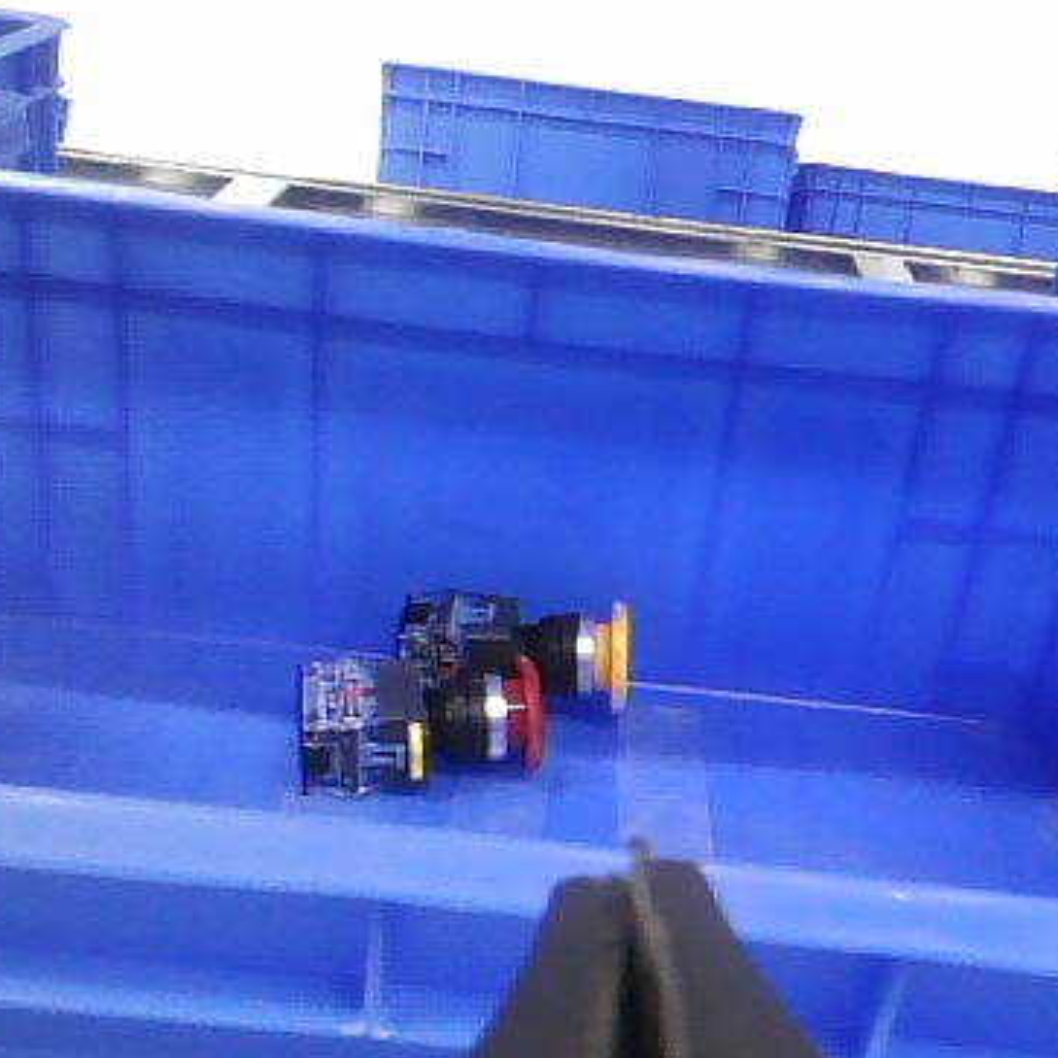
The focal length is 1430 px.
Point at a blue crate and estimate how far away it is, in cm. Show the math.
Location: (526, 138)
Opposite edges: (382, 122), (790, 172)
Size in the image = sqrt((790 - 382)**2 + (172 - 122)**2) = 411 px
Actual size ~ 42.4 cm
Distance from the camera = focal length * actual size / size in the image = 1430 * 42.4 / 411 = 147.5 cm
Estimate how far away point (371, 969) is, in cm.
19.3
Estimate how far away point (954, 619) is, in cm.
51.5
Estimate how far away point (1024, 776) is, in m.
0.51
